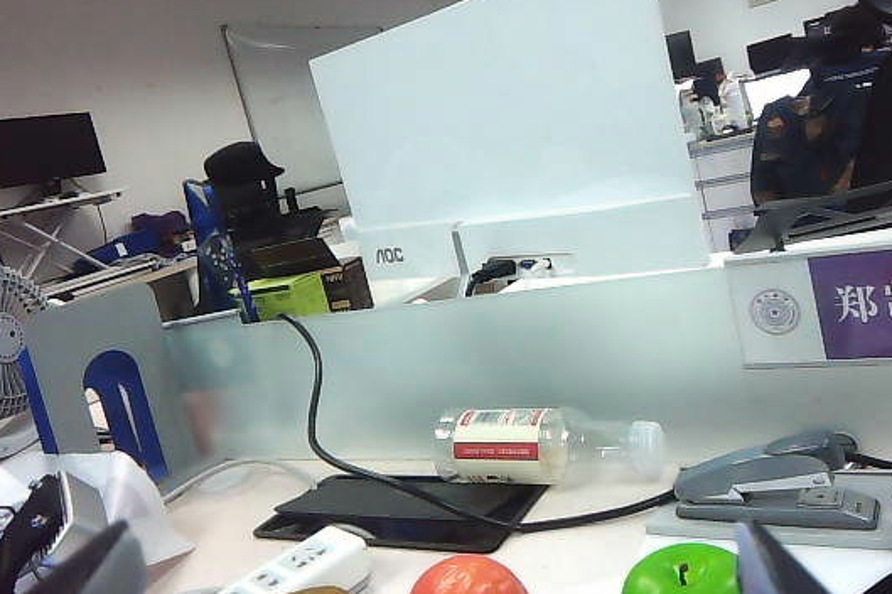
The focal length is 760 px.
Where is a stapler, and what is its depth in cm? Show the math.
Pixel: (776, 483)
Edge pixels: (775, 524), (779, 440)
Size in the image = √((779 − 775)² + (524 − 440)²) = 84 px
Physical size ≈ 5.7 cm
Depth = focal length × physical size / size in the image = 760 × 5.7 / 84 = 51.6 cm
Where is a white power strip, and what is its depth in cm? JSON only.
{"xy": [331, 559], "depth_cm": 56.5}
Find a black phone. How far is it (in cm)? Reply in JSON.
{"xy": [360, 505], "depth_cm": 69.3}
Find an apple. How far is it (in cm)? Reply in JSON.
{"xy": [678, 593], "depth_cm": 37.5}
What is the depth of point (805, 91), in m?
2.99
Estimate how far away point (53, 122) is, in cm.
369.9
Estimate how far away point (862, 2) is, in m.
1.46
